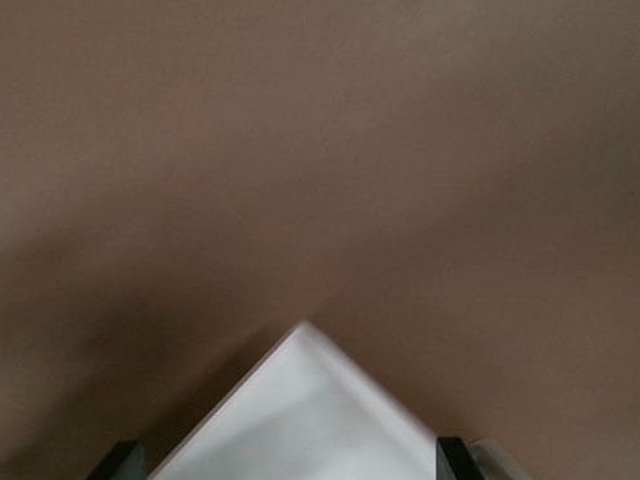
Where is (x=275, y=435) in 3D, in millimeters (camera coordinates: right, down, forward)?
(-28, 122, 303)

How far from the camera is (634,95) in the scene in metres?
0.334

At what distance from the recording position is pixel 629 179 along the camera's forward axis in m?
0.342

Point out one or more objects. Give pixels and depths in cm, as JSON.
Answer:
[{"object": "drawer", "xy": [306, 469], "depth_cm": 30.9}]

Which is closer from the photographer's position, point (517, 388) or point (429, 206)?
point (429, 206)

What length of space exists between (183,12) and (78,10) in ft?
0.194

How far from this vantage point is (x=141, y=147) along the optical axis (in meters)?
0.305

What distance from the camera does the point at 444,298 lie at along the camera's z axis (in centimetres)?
34.0

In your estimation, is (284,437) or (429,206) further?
(429,206)

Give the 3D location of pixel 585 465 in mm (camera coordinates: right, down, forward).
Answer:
(205, 174, 370)

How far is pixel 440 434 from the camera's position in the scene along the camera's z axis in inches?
13.89

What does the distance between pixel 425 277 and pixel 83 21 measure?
26.2cm

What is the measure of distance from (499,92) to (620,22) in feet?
0.301

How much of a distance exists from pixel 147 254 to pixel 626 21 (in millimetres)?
344

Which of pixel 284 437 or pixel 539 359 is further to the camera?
pixel 539 359

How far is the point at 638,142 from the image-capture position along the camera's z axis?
1.112 feet

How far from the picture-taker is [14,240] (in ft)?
0.993

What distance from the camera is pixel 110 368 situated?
31.9 centimetres
